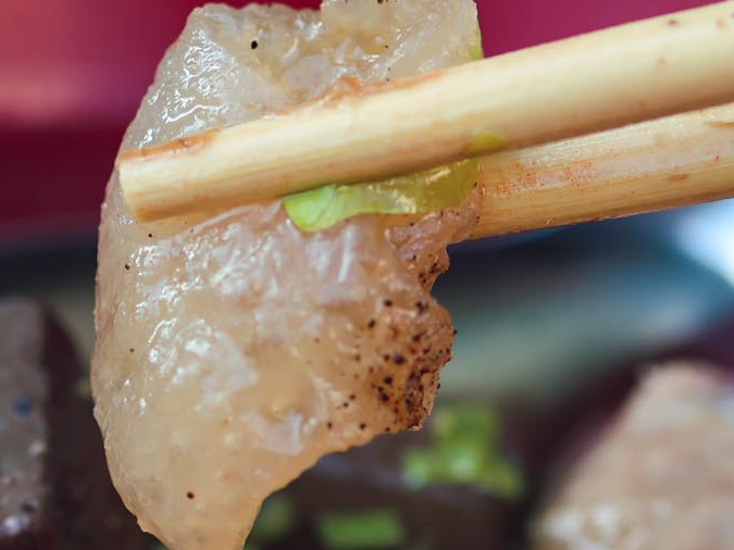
Let me know the length of the chopped green onion at pixel [384, 196]. Measure in mm. Tell me briefly.
My estimate is 11 mm.
Range to the chopped green onion at pixel [384, 196] in mm? Tell me briefly.
The chopped green onion at pixel [384, 196] sits about 143 mm away.
